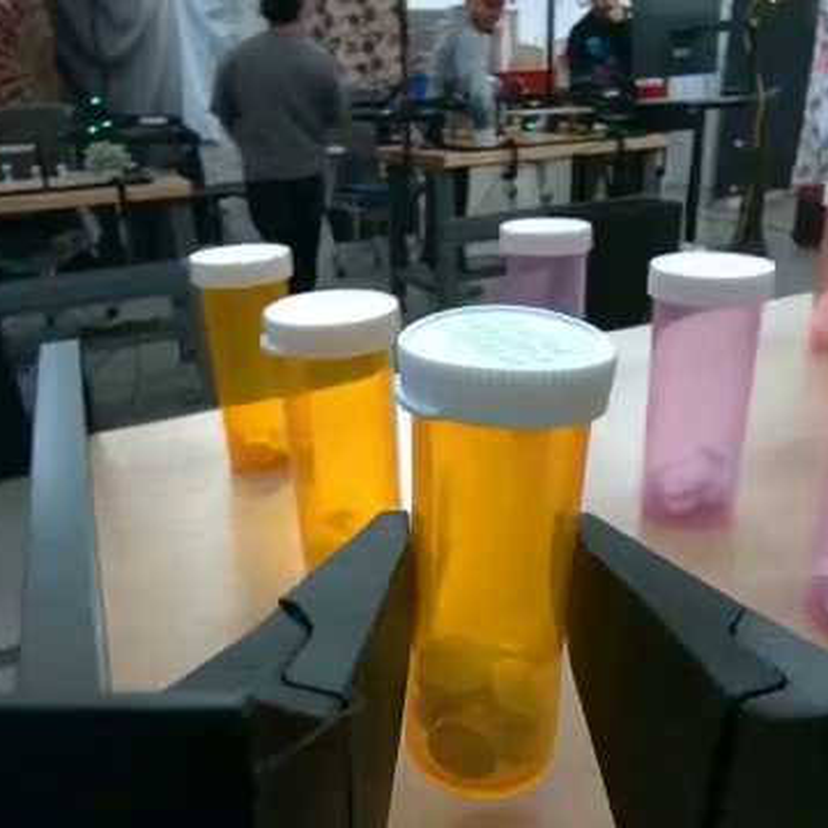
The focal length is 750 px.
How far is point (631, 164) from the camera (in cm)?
360.8
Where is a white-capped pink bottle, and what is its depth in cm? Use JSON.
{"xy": [709, 286], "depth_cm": 14.9}
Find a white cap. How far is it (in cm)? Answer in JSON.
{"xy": [504, 366], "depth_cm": 8.2}
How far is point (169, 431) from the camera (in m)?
0.241
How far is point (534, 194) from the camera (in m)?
3.745
